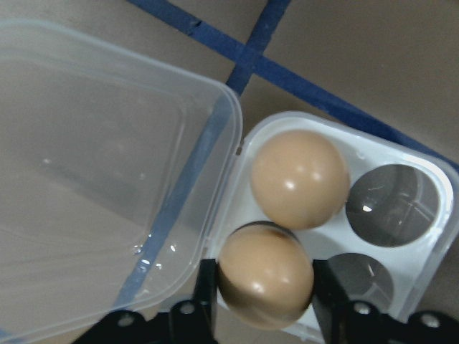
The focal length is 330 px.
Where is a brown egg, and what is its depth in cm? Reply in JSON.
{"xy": [265, 268], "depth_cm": 13.4}
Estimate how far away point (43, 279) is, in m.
0.201
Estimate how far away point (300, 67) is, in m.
0.172
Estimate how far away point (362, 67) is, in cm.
16.9
